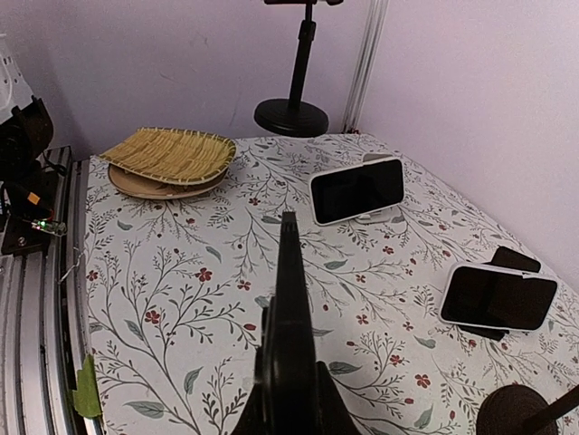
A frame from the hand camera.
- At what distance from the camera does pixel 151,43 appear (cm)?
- 49.4 centimeters from the camera.
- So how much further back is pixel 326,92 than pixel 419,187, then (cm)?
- Looks like 17.3 centimeters.
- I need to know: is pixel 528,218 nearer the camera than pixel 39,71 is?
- No
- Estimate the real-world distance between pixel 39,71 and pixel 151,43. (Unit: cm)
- My estimate is 23.1 centimeters.
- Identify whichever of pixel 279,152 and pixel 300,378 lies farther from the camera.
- Pixel 279,152, by depth.
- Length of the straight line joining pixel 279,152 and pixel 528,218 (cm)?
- Close to 53.4 centimeters.
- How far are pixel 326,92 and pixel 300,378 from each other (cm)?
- roughly 81.2 centimeters
